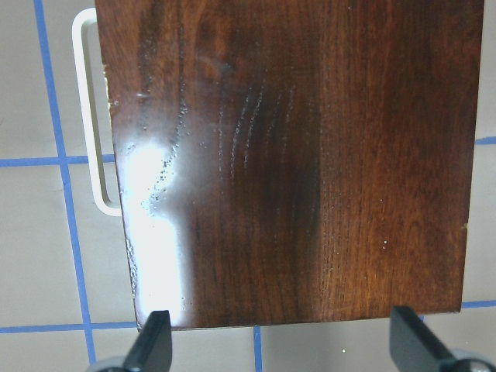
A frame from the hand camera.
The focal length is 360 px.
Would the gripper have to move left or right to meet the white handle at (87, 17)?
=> left
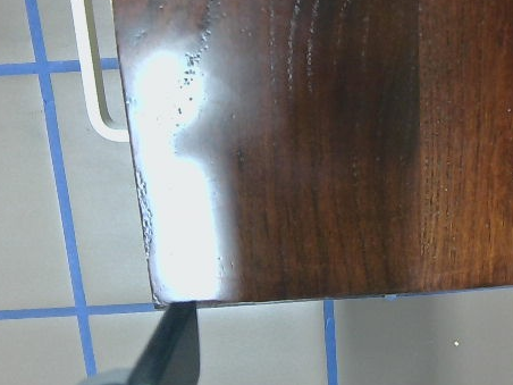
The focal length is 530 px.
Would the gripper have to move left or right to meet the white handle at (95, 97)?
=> left
